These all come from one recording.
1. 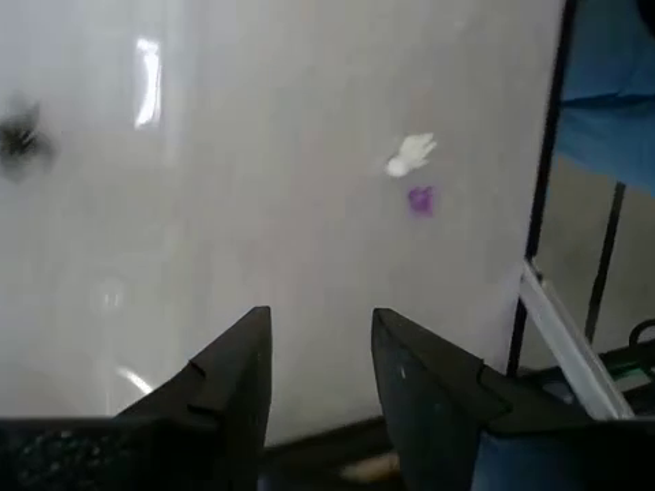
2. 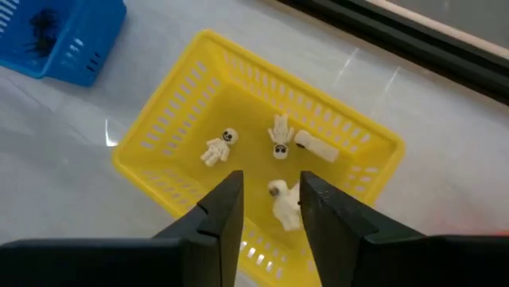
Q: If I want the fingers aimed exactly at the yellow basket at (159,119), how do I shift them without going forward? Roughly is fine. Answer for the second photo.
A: left by 8 centimetres, up by 1 centimetre
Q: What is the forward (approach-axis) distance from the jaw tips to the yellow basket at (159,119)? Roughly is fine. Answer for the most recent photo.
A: about 8 centimetres
